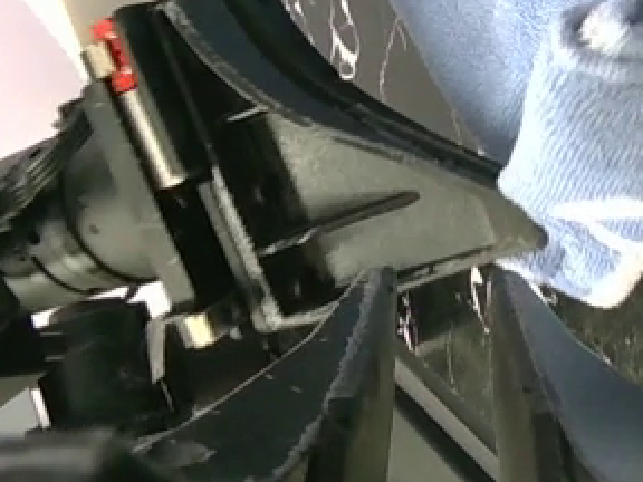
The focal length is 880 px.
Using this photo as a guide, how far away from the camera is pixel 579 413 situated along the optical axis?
8.4 cm

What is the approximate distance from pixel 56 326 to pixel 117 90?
11.34 inches

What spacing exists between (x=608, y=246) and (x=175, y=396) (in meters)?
0.364

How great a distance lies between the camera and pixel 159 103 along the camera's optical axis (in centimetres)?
24.3

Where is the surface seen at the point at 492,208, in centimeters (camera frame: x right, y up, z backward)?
(4.6, 0.9, -22.9)

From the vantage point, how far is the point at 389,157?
0.236 m

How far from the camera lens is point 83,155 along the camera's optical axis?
0.899 feet

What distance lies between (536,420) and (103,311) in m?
0.446

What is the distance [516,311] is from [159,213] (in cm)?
15.0

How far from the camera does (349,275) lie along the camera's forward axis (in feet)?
0.825

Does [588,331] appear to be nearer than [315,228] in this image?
No

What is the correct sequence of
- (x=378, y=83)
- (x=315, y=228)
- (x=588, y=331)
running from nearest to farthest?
(x=315, y=228), (x=588, y=331), (x=378, y=83)

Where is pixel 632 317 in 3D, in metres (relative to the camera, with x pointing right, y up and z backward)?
(0.093, -0.023, -0.252)

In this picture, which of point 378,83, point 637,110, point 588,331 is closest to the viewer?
point 637,110

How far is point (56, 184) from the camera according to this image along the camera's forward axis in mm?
283

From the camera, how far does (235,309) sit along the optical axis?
0.849ft

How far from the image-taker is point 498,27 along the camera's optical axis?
0.774 feet

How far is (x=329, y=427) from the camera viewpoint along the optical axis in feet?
0.293

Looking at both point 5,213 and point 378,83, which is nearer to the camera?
point 5,213

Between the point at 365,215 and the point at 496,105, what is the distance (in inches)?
1.98

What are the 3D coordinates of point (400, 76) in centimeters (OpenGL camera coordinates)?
(3.1, 6.5, -34.1)

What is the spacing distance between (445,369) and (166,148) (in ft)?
0.605
